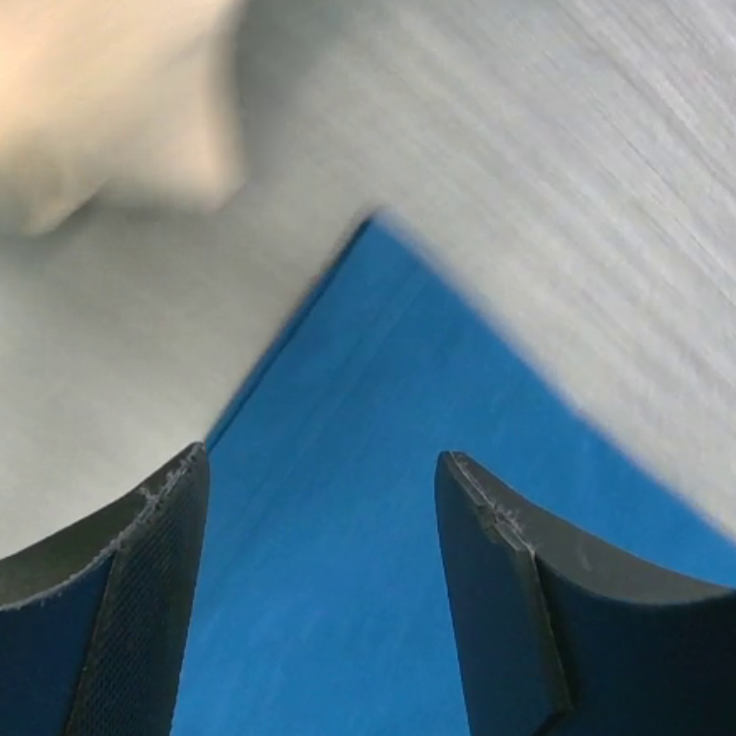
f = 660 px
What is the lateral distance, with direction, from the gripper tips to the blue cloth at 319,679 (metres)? 0.004 m to the left
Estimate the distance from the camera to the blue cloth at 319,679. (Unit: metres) Approximately 0.220 m
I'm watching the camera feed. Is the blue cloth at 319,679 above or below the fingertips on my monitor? Below
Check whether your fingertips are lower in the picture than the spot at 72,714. No
